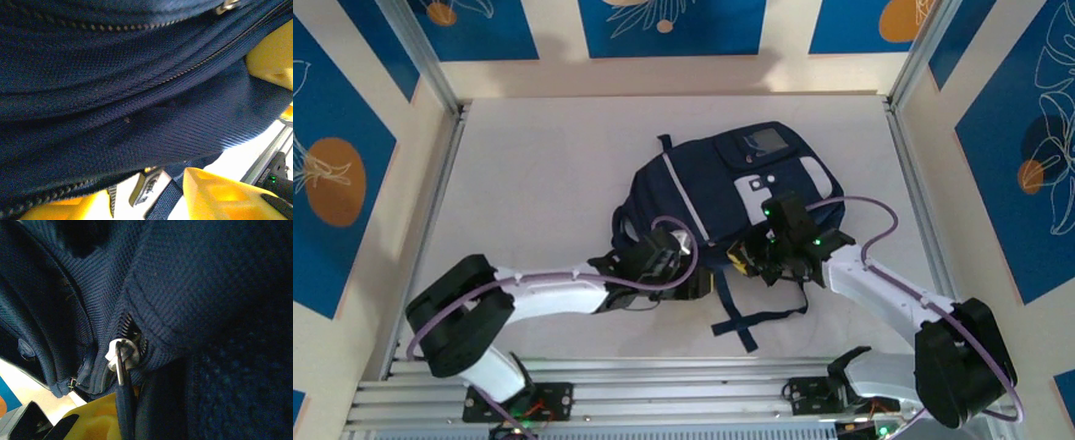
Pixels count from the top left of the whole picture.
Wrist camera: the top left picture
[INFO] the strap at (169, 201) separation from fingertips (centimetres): 10
